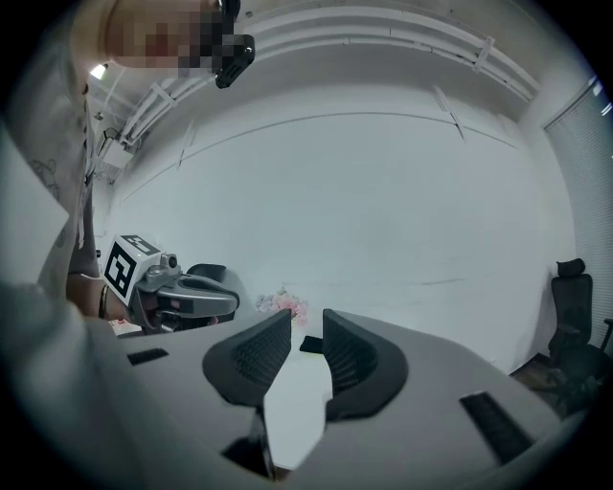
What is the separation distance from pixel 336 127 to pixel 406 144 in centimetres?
43.7

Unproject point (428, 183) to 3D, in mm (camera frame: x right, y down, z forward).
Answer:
(662, -326, 629)

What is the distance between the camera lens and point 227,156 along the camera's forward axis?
2.950 feet

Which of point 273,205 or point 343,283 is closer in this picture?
point 343,283

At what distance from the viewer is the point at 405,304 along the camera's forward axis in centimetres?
60.8

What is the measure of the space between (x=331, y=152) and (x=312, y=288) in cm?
75.5

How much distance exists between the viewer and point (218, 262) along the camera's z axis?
2.729ft

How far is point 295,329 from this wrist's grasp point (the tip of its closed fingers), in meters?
0.73

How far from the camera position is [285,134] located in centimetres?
81.4

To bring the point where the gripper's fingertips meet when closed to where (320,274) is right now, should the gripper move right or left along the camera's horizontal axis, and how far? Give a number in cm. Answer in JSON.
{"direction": "right", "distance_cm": 6.7}

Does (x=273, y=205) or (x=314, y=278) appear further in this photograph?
(x=273, y=205)

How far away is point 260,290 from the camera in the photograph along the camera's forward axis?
29.92 inches

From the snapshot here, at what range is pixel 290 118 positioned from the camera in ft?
2.69

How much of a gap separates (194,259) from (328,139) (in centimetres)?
119.9

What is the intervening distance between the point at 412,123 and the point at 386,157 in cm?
38.7

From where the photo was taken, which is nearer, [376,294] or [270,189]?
[376,294]

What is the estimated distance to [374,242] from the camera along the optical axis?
26.25 inches

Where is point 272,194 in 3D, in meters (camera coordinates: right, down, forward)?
(-0.205, -0.273, 0.792)

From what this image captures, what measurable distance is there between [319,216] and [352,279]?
0.36 meters

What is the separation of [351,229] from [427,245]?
1.327ft

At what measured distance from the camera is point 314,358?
52.7cm

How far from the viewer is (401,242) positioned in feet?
2.10

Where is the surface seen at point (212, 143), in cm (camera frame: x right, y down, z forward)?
(-82.5, -85.4, 96.2)

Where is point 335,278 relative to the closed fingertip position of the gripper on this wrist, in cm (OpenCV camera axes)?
(14.1, 12.6, 58.2)

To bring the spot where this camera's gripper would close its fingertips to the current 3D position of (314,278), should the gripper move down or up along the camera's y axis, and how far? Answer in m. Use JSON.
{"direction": "down", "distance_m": 0.125}
